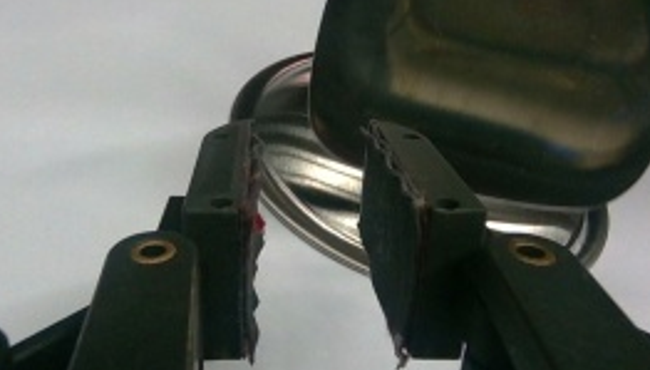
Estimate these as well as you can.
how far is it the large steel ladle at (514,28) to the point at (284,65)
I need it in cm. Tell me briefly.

About 11 cm apart.

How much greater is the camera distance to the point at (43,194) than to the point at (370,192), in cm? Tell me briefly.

6 cm, approximately.

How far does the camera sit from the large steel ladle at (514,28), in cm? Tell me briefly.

The large steel ladle at (514,28) sits about 16 cm away.

